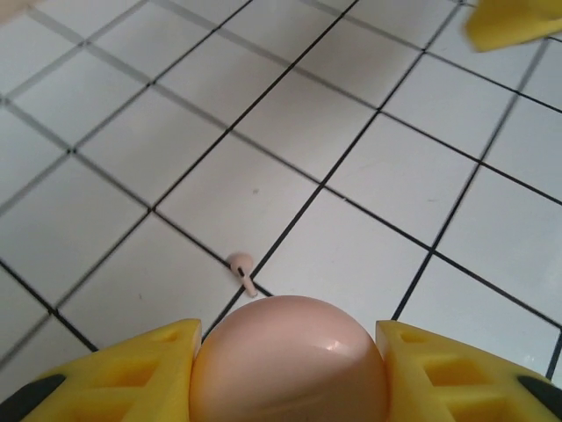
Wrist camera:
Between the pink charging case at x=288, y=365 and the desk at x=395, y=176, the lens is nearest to the pink charging case.
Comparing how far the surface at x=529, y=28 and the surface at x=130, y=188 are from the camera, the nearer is the surface at x=529, y=28.
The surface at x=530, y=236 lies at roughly 10.6 inches from the camera.
